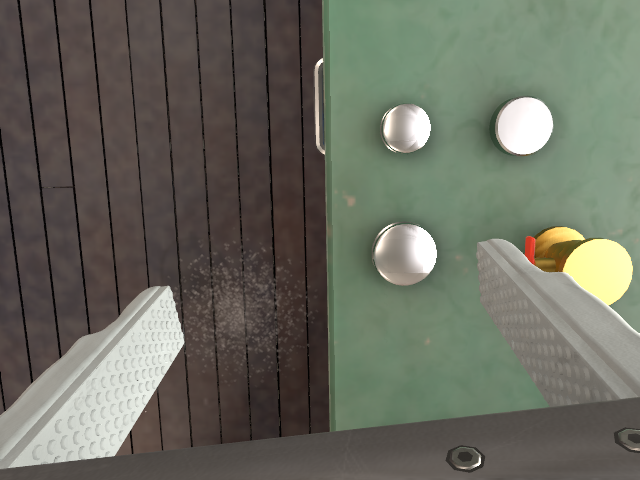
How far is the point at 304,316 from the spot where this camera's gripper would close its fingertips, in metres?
1.277

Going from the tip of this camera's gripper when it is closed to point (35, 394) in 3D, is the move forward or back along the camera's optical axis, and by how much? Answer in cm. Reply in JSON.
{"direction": "back", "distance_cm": 6.4}

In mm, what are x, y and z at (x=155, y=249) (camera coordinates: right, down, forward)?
(-454, 26, 1394)

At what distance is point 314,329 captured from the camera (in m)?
1.453

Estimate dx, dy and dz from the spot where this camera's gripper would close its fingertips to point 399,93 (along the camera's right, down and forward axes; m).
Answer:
(0.080, -0.170, 0.334)

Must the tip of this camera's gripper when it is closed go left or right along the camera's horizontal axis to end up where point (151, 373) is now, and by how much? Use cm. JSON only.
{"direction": "left", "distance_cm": 5.5}

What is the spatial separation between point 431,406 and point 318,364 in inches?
36.09

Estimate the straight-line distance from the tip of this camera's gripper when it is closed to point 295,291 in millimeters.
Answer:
1254

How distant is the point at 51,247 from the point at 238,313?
0.540m

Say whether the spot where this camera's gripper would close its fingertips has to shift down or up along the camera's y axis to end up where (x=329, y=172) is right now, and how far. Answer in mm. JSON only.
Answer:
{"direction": "up", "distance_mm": 91}

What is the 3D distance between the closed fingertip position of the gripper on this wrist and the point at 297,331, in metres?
1.292

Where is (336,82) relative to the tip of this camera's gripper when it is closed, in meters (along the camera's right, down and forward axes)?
(0.015, -0.180, 0.329)

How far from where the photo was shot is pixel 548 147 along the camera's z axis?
53.4cm

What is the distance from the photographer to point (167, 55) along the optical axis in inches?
51.40

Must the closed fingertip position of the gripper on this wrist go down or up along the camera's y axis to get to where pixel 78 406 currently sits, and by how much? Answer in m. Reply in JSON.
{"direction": "down", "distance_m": 0.019}

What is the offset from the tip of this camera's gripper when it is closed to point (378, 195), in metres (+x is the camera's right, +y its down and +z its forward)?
(0.060, -0.067, 0.352)

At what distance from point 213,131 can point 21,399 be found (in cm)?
128.5

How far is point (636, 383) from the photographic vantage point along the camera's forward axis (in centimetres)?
8.8

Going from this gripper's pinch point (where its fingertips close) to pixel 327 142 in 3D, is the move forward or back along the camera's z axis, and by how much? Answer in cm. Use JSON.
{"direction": "forward", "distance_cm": 34.3}

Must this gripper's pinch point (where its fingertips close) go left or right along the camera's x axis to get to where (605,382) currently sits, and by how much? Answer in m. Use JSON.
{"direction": "right", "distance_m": 0.050}
